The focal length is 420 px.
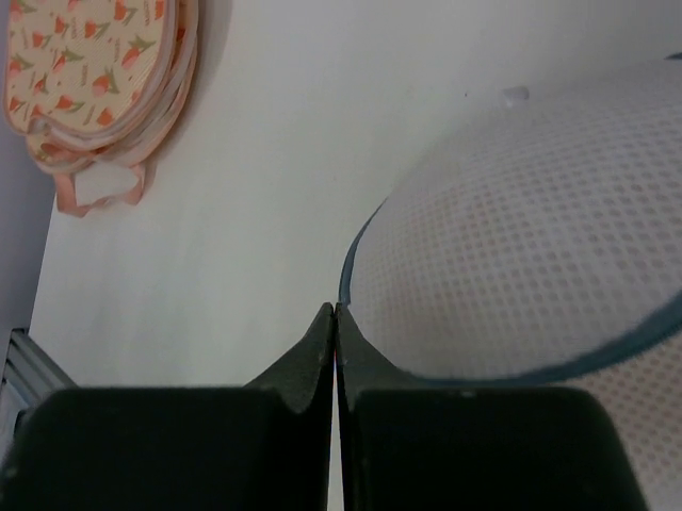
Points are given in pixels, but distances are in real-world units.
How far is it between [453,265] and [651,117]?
0.07 m

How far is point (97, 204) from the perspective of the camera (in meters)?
0.46

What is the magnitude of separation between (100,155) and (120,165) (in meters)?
0.02

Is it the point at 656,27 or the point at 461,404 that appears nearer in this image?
the point at 461,404

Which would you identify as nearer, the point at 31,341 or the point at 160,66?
the point at 160,66

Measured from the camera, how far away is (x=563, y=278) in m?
0.12

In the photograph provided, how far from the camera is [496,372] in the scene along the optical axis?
0.13m

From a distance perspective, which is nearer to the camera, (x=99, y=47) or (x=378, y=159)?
(x=378, y=159)

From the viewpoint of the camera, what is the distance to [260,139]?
32.9 centimetres

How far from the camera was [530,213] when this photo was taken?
0.432 ft

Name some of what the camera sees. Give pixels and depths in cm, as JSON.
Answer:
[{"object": "laundry bag", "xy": [521, 256], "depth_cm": 12.9}]

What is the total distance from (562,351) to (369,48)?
9.29 inches

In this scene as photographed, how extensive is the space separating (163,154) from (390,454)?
42.6 cm

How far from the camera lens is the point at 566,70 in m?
0.21

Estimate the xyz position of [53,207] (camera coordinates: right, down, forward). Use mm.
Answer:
(-371, -65, 536)

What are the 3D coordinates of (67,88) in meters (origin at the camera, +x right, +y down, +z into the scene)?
(-0.266, -0.165, 0.404)

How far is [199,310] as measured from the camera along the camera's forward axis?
36.0cm

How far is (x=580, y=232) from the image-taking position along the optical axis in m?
0.12
